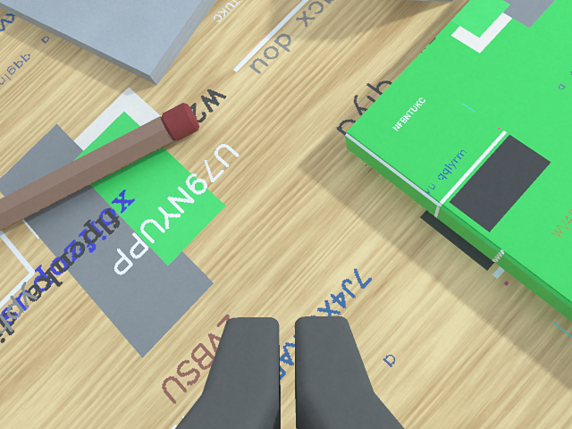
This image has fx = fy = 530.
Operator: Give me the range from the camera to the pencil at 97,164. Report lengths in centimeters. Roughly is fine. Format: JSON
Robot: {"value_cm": 17}
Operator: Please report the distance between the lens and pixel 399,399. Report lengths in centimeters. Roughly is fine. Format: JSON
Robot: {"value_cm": 14}
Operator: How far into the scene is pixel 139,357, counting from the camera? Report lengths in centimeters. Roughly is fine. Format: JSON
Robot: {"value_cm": 16}
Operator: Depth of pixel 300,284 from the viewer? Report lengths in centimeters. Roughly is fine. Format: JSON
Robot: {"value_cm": 15}
